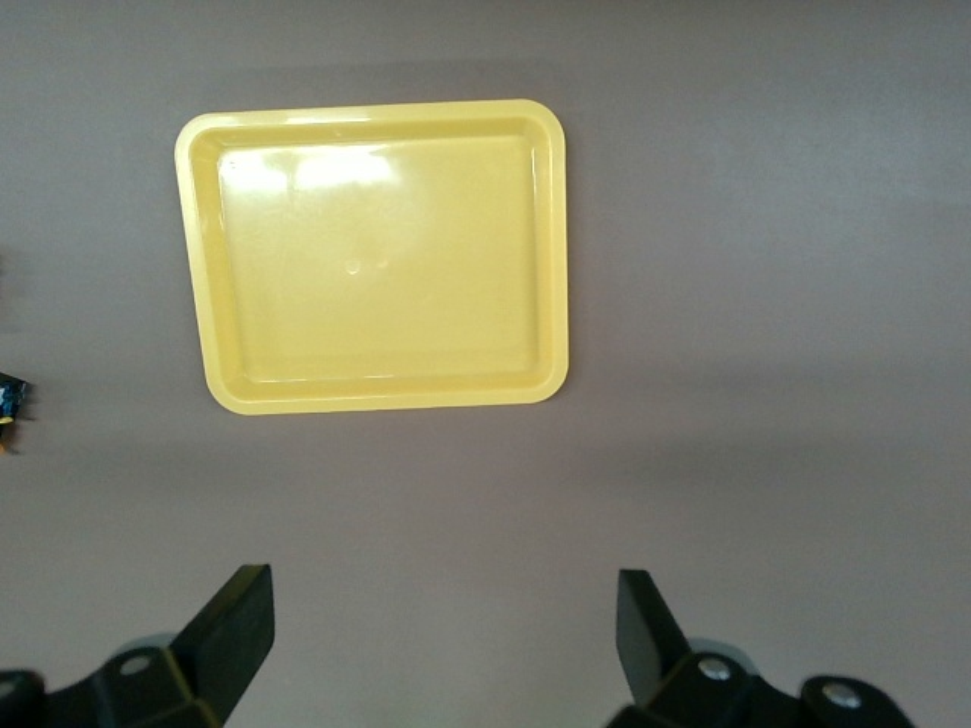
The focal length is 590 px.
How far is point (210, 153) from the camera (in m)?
0.52
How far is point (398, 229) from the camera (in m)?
0.54
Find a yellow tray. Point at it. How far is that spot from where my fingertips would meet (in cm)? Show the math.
Where the fingertips would meet: pixel (450, 580), depth ≈ 16.4 cm
Yellow tray: pixel (380, 246), depth ≈ 54.4 cm
Ahead = object depth − fingertip depth = 54.4 − 16.4 = 38.0 cm
Right of the fingertips ≈ -9.1 cm
Down from the fingertips ≈ -17.1 cm
Distance = √(ahead² + right² + down²) = √(38.0² + (-9.1)² + (-17.1)²) = 42.7 cm
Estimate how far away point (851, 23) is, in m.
0.51
